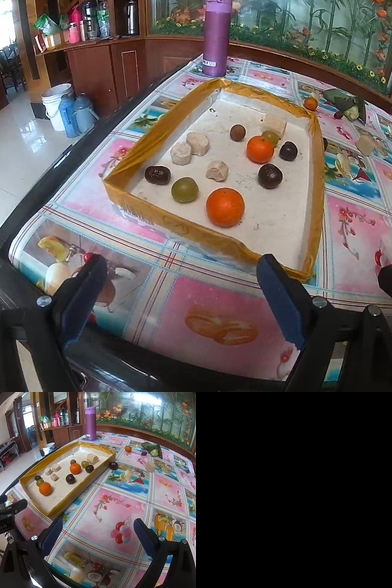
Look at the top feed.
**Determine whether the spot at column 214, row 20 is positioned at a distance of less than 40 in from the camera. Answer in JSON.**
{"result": true}

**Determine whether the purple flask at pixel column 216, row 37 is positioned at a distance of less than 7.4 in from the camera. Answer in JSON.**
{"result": false}

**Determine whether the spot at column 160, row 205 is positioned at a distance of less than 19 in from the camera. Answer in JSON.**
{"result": true}

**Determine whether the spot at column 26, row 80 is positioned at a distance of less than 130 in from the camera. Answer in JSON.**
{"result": true}

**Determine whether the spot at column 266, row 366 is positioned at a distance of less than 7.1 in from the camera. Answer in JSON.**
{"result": true}

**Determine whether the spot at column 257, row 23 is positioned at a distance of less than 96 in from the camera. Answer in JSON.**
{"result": true}

